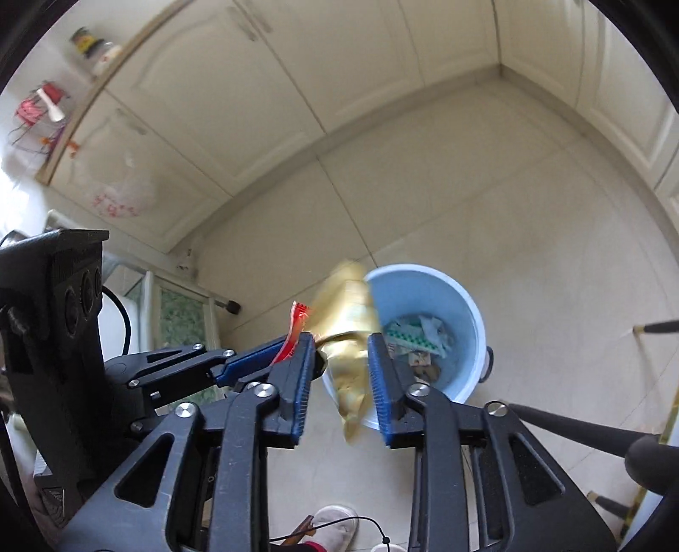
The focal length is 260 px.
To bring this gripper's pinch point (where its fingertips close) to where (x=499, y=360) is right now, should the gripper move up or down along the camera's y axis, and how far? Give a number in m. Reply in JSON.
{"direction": "down", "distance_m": 0.166}

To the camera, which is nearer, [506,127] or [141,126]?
[141,126]

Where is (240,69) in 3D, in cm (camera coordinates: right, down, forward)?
(-28.0, -59.5, 55.1)

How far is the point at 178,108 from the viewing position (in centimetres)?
56.8

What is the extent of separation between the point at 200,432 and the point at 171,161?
3.083ft

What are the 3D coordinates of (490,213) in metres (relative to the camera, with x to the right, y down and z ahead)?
(0.429, -0.167, 0.627)

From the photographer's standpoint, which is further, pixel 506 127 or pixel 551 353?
pixel 506 127

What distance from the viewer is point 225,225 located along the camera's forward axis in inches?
40.36

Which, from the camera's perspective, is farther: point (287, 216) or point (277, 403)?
point (287, 216)

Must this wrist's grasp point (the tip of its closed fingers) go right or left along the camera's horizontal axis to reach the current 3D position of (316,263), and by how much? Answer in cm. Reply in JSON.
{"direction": "left", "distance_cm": 6.2}

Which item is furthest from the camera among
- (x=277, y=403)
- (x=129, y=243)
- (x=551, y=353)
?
(x=129, y=243)

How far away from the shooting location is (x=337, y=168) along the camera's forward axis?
0.89m

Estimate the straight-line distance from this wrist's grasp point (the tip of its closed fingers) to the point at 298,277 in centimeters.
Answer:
68.1

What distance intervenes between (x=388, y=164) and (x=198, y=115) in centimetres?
64.4

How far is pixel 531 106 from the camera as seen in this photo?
2.183ft

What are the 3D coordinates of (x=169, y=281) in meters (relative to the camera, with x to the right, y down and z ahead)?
(-0.484, 0.024, 0.644)

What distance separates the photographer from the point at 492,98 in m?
0.75

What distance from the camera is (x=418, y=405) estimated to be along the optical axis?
7.1 cm

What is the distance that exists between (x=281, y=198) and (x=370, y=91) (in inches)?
20.42

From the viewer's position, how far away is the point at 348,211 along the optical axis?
811mm

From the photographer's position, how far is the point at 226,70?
21.14 inches

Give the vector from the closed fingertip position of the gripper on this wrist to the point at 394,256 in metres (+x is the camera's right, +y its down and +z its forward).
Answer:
(0.155, -0.084, 0.575)

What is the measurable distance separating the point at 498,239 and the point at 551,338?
29.3cm

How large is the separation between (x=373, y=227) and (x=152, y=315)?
25.95 inches

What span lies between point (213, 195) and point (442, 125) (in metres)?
0.91

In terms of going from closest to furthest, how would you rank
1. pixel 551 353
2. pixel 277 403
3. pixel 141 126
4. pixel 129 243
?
pixel 277 403 → pixel 551 353 → pixel 141 126 → pixel 129 243

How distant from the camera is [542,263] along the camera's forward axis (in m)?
0.52
